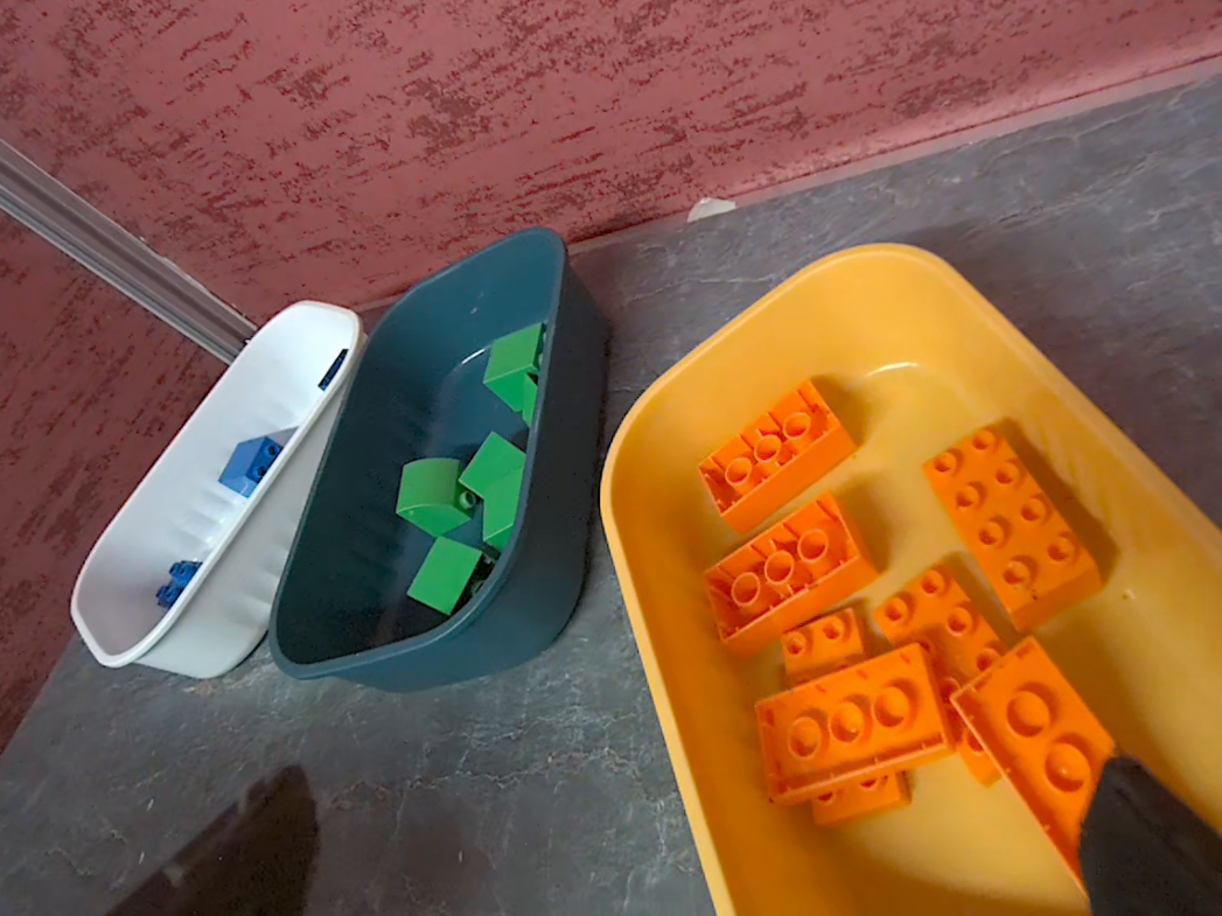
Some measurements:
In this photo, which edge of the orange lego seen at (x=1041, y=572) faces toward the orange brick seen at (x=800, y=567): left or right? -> left
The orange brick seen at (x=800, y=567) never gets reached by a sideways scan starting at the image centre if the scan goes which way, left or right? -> left
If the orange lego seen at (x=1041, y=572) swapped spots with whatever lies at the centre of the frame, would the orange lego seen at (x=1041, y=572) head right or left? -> left
